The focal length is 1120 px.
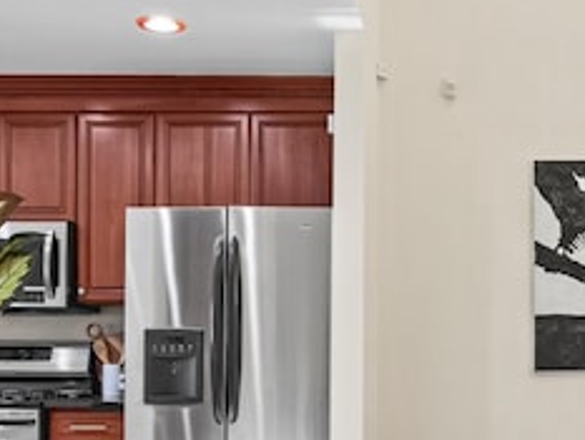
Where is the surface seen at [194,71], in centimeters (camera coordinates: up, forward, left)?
(68, 548, 44)

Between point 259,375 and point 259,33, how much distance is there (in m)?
1.43

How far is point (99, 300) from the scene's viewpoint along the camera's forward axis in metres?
5.52

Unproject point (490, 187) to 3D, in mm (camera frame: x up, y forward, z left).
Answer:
(165, 5497, -974)

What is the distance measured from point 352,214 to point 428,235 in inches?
36.0

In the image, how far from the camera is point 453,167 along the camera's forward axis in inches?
218

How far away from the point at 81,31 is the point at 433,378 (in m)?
2.22

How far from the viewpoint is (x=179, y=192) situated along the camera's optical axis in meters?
5.55

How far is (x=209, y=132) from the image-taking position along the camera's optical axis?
18.3 ft

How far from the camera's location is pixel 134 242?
5.07 meters

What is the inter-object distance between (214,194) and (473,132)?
1295mm

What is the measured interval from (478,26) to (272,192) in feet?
4.31

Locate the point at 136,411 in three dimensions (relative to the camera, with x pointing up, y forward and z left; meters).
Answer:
(-0.83, 4.98, 0.67)

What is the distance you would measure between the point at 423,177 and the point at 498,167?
375mm

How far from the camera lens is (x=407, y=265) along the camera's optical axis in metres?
5.52

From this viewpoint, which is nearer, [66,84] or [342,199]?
[342,199]

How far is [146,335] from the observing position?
4.99m

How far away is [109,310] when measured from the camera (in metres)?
5.76

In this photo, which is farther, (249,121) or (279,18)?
(249,121)

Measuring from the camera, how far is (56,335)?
5831 mm
